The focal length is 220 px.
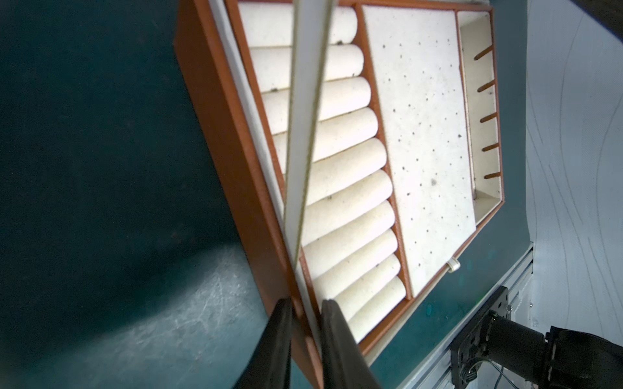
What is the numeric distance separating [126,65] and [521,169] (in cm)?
62.3

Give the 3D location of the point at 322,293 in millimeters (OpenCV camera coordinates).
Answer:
(6, 43, 96)

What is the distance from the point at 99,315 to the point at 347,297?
11.3 cm

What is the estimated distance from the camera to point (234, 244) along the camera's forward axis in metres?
0.13

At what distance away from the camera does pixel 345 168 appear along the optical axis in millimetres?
105

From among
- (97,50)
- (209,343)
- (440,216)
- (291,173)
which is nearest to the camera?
(291,173)

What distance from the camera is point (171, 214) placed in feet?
0.36

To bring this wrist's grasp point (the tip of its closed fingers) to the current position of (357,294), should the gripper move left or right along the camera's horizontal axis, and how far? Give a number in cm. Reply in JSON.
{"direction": "right", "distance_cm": 2.4}

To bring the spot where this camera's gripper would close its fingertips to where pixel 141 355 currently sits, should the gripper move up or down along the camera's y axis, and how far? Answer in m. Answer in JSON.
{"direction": "down", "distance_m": 0.026}

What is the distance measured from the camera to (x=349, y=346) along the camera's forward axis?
0.07 m

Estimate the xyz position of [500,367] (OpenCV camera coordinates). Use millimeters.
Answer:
(294, 256, 334)

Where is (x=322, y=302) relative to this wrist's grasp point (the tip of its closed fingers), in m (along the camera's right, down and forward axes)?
(0.006, -0.004, 0.000)

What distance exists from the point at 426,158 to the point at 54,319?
0.20m

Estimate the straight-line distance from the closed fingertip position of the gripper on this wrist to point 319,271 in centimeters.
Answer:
1.7

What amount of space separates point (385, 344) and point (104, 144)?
0.16m

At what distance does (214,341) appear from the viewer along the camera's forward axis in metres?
0.12

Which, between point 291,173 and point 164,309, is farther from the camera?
point 164,309

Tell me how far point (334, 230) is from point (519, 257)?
56.5 cm

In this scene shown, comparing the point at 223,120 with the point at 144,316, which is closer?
the point at 223,120

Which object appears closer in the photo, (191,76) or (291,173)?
(291,173)

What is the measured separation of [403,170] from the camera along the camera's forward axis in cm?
12.9

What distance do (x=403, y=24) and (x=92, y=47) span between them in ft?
0.50

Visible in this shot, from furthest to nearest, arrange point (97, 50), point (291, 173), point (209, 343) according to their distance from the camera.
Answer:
1. point (209, 343)
2. point (97, 50)
3. point (291, 173)

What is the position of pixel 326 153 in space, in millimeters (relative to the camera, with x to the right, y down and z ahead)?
(8, -16, 100)

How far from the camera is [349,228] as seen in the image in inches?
4.21

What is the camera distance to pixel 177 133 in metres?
0.11

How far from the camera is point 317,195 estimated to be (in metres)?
0.10
